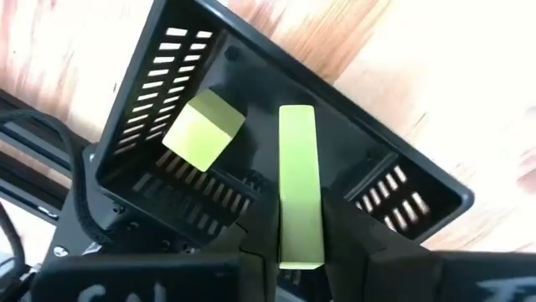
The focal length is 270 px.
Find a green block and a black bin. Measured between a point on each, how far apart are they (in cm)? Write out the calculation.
Green block: at (207, 124), depth ≈ 14.3 cm
Black bin: at (202, 50), depth ≈ 14.6 cm
Gap across the image ≈ 4.1 cm
Depth gap = 14.6 - 14.3 = 0.3 cm
Total distance = √(gap across the image² + depth gap²) = √(4.1² + 0.3²) = 4.1 cm
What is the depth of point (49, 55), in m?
0.164
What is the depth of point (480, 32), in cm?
13.6
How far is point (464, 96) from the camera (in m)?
0.150
